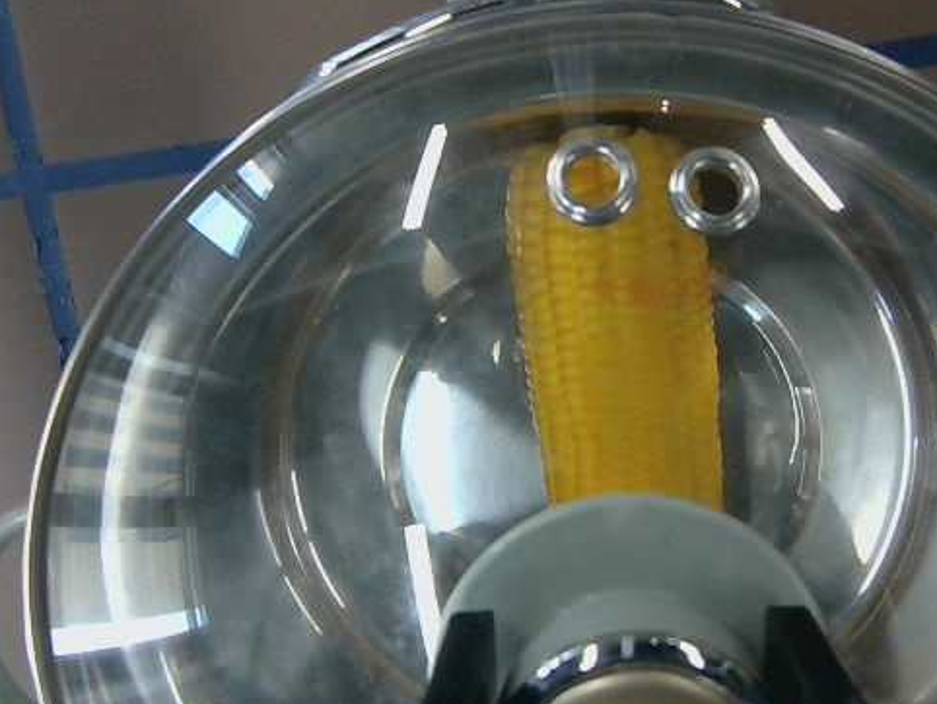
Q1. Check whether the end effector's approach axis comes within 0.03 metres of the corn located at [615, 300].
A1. no

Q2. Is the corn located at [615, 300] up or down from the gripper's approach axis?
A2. up

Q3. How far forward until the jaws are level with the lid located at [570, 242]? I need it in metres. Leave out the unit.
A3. 0.063

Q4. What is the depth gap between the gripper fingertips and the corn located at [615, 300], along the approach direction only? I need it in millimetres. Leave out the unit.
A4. 62

